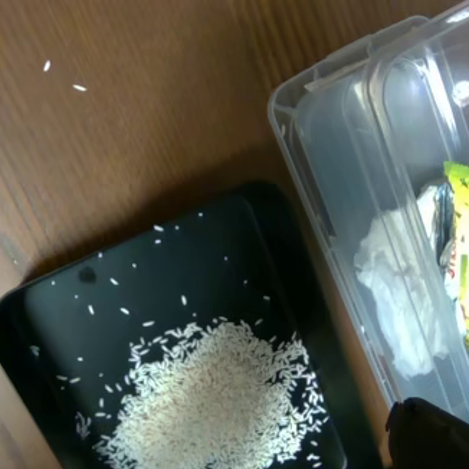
Q1. What lateral offset separates the black tray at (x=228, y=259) from the gripper's fingertips (inches)?
A1. Right by 1.1 inches

Q2. Along the tool's pointing axis, how far past the tip is the black tray (inches)?
A2. 8.5 inches

